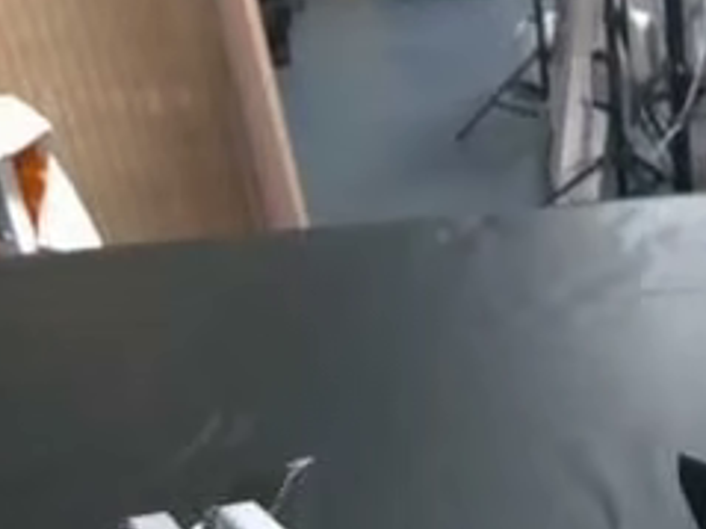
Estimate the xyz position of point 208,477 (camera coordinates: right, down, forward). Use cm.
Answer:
(-6.2, 9.2, 43.4)

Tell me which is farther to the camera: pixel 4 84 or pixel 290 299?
pixel 4 84

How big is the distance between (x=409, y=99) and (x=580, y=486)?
3784mm

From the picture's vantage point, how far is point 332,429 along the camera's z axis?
44.6cm

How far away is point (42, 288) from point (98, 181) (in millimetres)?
1442

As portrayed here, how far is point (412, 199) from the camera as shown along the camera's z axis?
3.056 meters

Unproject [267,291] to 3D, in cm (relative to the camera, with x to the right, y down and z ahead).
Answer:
(-5.0, 1.6, 59.4)

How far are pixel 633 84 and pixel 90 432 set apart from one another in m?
2.169

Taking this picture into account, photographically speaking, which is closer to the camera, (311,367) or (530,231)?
(311,367)

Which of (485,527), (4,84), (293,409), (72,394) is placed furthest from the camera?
(4,84)

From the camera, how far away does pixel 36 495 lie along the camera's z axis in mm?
448

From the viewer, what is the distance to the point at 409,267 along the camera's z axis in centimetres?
58.6

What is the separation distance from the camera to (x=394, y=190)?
10.304ft

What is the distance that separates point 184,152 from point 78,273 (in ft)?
4.791

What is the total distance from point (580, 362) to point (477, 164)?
2.809 meters

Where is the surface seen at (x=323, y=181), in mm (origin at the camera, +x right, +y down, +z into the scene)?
(-92, -285, 3362)

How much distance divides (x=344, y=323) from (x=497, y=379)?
0.361ft

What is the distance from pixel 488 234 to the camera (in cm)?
60.3

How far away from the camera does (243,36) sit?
163.5 cm

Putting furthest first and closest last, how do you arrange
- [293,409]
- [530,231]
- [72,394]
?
[530,231], [72,394], [293,409]

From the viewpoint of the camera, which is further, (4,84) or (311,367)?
(4,84)

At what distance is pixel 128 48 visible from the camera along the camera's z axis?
199.1cm

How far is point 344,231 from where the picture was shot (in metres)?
0.650
